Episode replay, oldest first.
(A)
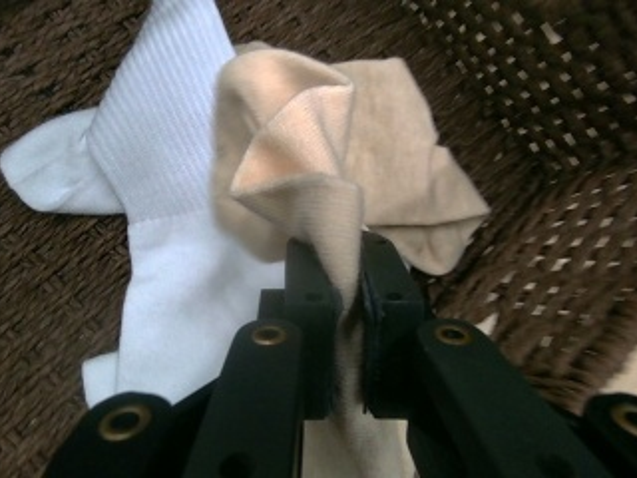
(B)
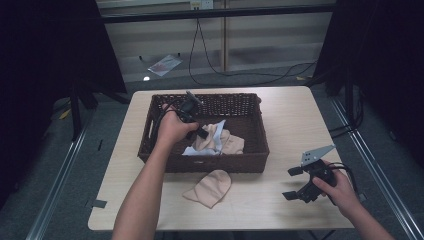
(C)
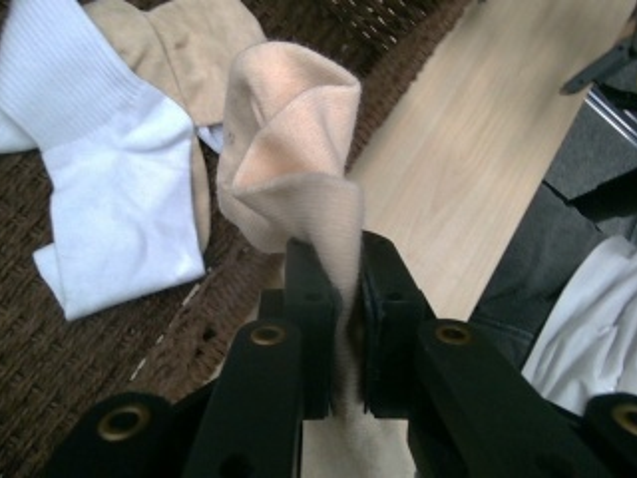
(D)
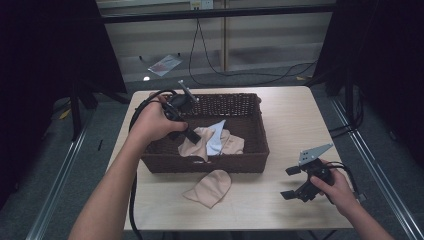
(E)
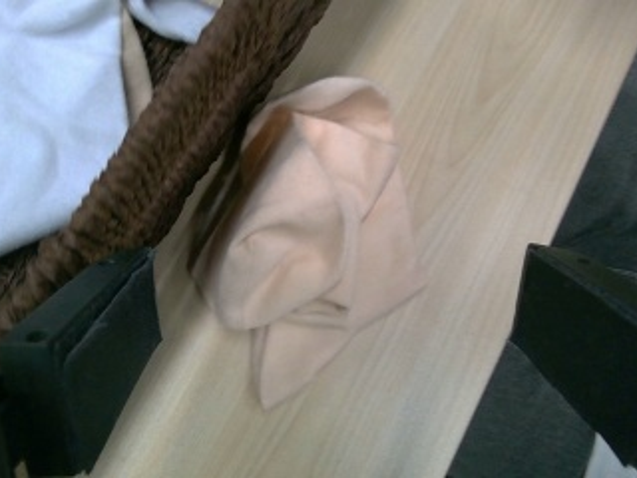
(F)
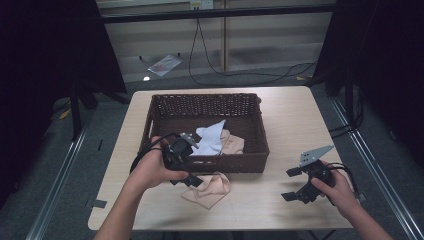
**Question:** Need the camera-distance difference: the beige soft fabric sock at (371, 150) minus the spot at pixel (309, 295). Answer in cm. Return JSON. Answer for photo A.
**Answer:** {"estimate_cm": 13.1}

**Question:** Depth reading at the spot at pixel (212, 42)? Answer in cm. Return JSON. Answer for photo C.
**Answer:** {"estimate_cm": 26.7}

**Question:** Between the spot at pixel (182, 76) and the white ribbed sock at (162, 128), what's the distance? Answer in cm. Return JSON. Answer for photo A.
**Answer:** {"estimate_cm": 2.2}

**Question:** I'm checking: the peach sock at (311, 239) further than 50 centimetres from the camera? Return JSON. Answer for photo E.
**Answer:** {"estimate": false}

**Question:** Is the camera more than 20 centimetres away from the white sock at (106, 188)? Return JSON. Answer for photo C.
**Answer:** {"estimate": true}

